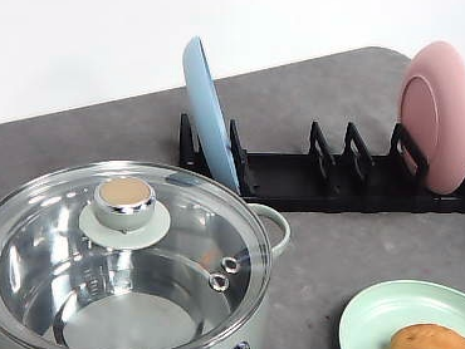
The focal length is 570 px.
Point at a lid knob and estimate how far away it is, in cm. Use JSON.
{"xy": [125, 201], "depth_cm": 43.7}
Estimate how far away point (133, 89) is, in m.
0.97
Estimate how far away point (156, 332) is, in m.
0.56
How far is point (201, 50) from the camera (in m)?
0.66
